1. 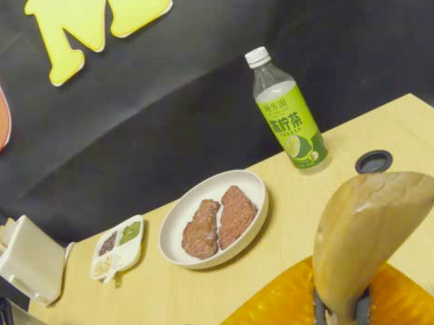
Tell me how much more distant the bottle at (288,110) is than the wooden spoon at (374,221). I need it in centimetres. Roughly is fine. Roughly 30 centimeters farther from the camera.
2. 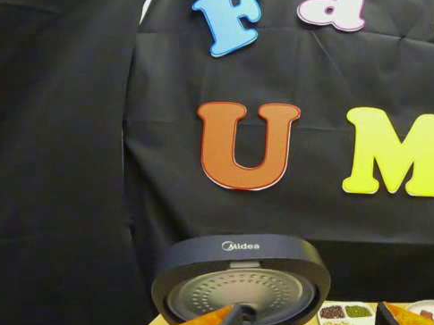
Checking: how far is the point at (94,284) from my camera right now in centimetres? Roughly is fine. The camera is 81 centimeters from the point at (94,284).
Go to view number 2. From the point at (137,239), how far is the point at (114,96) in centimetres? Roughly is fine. Best guess: 56 centimeters.
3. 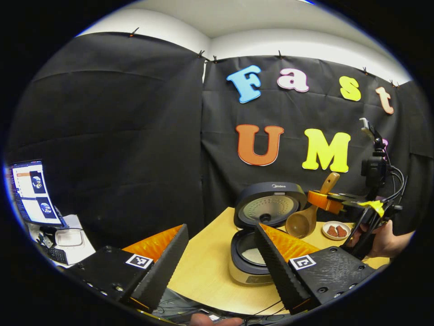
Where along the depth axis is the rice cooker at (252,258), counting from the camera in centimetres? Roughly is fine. Roughly 41 centimeters.
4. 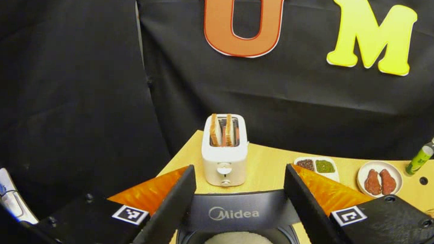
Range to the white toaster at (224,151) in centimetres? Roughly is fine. Looks like 45 centimeters.
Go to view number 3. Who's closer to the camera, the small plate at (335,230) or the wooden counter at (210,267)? The wooden counter is nearer the lens.
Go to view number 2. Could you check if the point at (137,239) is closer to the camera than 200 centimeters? Yes
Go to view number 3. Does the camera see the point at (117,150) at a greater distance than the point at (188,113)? No
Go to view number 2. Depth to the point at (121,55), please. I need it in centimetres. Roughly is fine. 90 centimeters or so.
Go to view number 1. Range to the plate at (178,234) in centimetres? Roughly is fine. It's about 47 centimeters away.
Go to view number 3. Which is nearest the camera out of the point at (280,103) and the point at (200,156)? The point at (280,103) is closer to the camera.
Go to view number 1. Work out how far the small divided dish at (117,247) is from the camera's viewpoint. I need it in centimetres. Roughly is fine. Somewhere near 55 centimeters.
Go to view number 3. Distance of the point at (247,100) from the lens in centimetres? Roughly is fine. Depth: 92 centimeters.
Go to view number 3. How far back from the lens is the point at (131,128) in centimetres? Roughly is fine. 65 centimeters.
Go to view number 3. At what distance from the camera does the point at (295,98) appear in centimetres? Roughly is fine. Somewhere near 77 centimeters.
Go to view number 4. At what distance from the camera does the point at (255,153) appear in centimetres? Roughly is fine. Looks like 62 centimeters.
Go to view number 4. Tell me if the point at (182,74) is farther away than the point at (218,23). Yes
